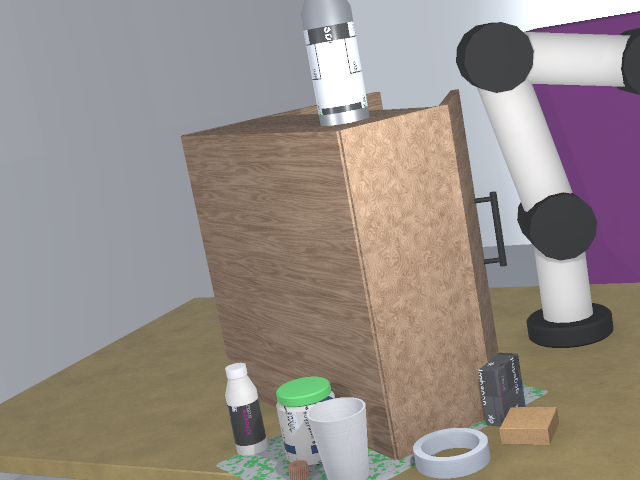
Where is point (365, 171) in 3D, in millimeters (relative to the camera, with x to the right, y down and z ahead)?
(58, -87, 1232)

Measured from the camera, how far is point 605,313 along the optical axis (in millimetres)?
1616

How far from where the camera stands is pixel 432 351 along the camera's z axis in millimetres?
1313

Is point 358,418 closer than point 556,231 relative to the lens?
Yes

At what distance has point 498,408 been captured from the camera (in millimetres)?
1335

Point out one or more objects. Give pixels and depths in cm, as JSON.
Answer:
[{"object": "box", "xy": [529, 426], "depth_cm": 127.1}]

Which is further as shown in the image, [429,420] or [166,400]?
[166,400]

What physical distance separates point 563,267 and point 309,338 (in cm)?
45.8

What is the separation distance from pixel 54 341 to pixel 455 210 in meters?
3.06

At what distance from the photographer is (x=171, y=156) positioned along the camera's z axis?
4.79 meters

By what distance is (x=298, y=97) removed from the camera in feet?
19.29

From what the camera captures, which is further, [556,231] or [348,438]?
[556,231]

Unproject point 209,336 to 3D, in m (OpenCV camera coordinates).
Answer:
(-0.231, 0.202, 2.036)

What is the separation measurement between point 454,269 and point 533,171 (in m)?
0.32

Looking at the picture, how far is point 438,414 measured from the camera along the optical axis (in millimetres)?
1328

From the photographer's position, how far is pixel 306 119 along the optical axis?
1.47m

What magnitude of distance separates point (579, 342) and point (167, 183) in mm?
3408

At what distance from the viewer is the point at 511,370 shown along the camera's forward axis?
4.441 feet
